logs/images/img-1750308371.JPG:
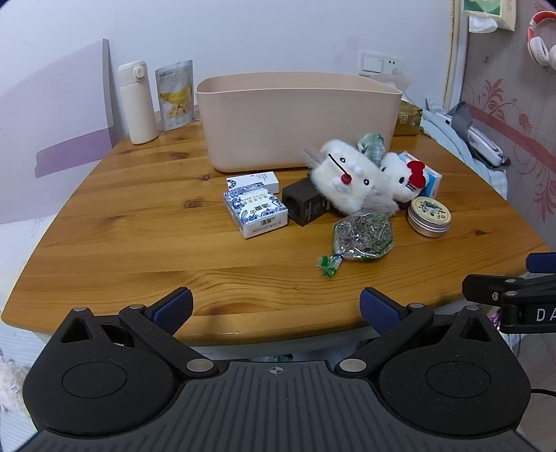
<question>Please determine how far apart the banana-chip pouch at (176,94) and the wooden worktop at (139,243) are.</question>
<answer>Roughly 41.0 centimetres.</answer>
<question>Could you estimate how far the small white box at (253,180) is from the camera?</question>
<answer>Roughly 31.2 centimetres.</answer>
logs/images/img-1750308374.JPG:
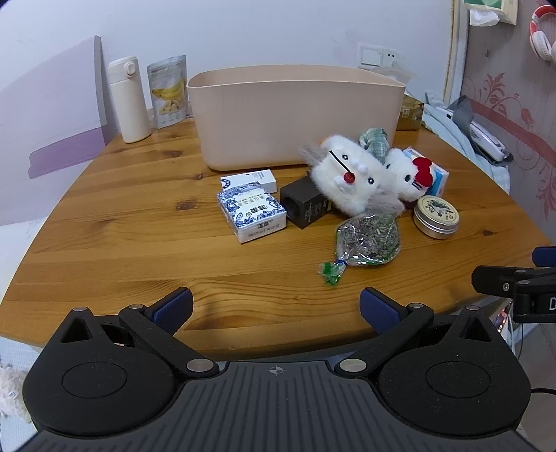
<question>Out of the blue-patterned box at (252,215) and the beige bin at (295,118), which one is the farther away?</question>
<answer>The beige bin.</answer>
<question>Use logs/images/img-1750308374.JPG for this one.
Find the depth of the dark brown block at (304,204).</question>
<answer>Roughly 23.2 centimetres.</answer>
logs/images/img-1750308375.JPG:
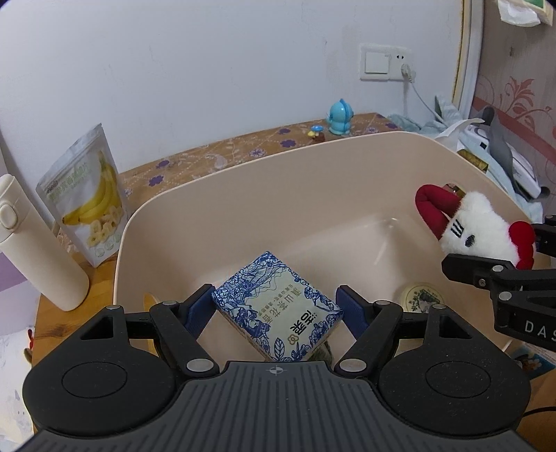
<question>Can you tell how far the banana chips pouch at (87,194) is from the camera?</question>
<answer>Roughly 25.0 centimetres.</answer>
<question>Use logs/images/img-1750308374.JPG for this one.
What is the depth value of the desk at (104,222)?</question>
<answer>Roughly 26.6 centimetres.</answer>
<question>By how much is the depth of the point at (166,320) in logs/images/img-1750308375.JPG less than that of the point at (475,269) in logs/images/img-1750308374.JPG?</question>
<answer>5.4 centimetres.</answer>
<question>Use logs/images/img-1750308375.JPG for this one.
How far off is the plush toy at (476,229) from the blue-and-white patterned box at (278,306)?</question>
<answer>Roughly 13.2 centimetres.</answer>
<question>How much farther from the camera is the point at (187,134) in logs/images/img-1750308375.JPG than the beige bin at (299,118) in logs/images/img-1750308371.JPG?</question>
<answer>16.8 centimetres.</answer>
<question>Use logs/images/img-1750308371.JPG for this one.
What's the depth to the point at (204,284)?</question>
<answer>Roughly 21.2 centimetres.</answer>
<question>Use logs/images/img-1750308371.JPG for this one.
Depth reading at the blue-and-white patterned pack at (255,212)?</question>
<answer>Roughly 25.0 centimetres.</answer>
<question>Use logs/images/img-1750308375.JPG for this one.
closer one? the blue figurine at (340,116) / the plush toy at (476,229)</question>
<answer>The plush toy.</answer>
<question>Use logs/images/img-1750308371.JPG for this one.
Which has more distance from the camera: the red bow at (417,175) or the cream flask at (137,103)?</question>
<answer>The cream flask.</answer>
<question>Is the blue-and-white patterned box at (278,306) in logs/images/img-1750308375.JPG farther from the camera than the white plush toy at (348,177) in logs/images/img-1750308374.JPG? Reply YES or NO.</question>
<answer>NO.</answer>
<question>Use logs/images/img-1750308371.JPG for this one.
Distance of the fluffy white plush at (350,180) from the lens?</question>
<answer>Roughly 23.7 centimetres.</answer>
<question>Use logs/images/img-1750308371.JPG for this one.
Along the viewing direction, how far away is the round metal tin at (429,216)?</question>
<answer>Roughly 24.5 centimetres.</answer>
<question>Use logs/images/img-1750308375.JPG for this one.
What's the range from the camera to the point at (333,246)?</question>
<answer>Roughly 28.4 centimetres.</answer>
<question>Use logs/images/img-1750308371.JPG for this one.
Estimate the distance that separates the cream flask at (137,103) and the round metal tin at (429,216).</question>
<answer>Roughly 53.3 centimetres.</answer>
